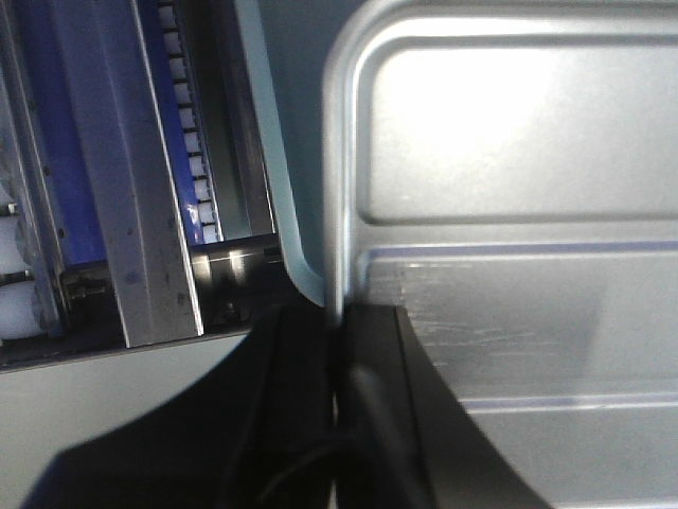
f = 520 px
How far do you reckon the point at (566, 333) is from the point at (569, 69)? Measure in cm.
Estimated: 6.3 cm.
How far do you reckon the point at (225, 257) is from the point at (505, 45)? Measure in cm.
Estimated: 21.1 cm.
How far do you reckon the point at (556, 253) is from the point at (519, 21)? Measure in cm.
Estimated: 5.1 cm.
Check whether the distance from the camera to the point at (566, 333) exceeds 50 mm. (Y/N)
Y.
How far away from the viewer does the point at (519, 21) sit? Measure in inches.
I'd estimate 3.9 in.
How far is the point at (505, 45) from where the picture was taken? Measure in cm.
About 10.0 cm.
